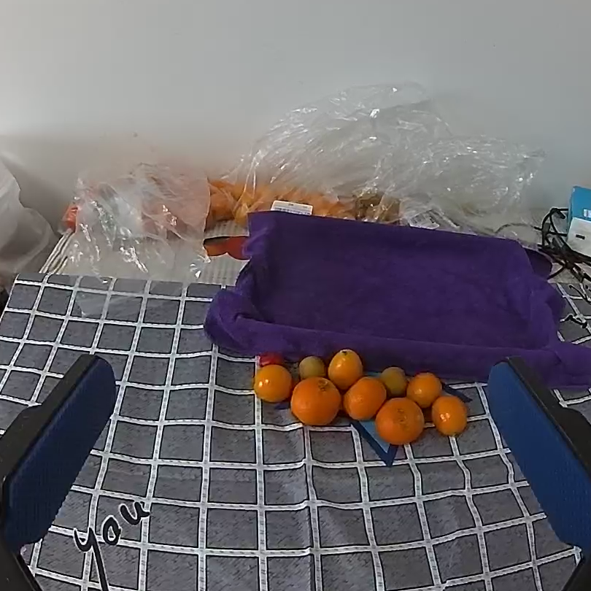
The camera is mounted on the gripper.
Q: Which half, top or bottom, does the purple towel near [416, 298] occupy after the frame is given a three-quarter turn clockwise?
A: top
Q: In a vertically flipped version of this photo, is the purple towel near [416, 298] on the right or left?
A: right
